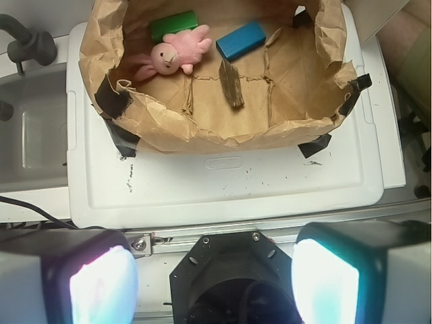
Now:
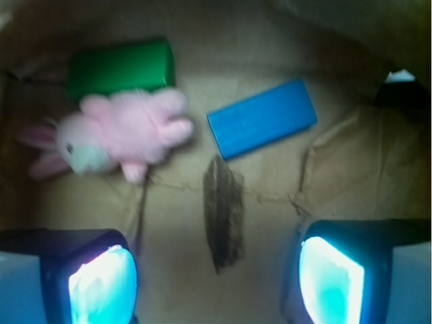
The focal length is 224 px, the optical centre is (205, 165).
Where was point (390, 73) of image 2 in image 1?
[295, 10]
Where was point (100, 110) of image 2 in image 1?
[172, 38]
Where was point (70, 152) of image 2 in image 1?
[162, 56]
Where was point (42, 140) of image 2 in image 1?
[142, 59]
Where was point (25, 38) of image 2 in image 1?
[137, 10]
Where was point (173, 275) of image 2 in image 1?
[210, 121]
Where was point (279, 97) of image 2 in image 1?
[247, 29]
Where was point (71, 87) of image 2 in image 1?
[154, 34]
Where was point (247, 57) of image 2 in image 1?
[230, 15]
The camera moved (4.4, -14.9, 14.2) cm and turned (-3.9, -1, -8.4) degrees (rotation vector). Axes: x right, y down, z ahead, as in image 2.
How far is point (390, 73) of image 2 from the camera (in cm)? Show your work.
Match in image 1: (295, 10)
Lens distortion: too large to triangulate
Depth by eye ≈ 12.4 cm
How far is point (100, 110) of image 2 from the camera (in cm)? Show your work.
Match in image 1: (172, 38)
Lens distortion: small
Corrected for the turn = (172, 38) rotated by (3.9, 1, 8.4) degrees = (195, 14)
Shift in y = 14 − 110 = -96 px
Pixels from centre = 14 − 165 = -151 px
Depth = (focal length × move down − pixels from centre × move ahead) ÷ shift = (224 × (-14.9) − (-151) × 14.2) ÷ (-96) = (-3337.6 − (-2144.2)) ÷ (-96) = -1193.4 ÷ (-96) = 12.4 cm
